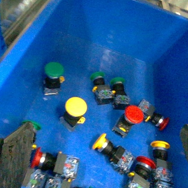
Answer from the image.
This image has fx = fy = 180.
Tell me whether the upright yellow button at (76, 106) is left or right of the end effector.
left
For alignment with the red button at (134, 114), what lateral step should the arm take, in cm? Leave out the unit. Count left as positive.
-7.9
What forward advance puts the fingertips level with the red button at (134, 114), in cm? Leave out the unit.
20.2
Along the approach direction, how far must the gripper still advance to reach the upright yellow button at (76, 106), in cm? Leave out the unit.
18.6
